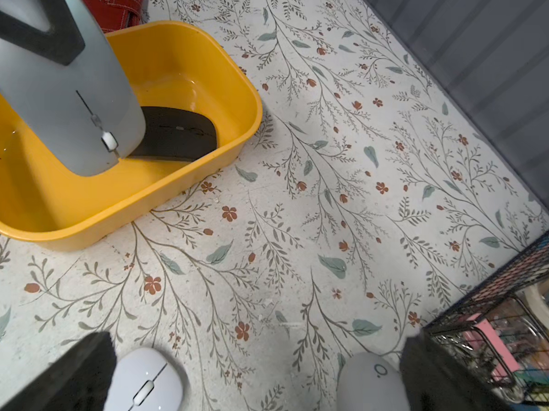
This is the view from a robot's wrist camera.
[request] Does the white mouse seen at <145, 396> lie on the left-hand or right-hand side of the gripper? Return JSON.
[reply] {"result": "left"}
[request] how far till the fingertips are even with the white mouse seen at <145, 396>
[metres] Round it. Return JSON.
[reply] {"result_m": 0.07}
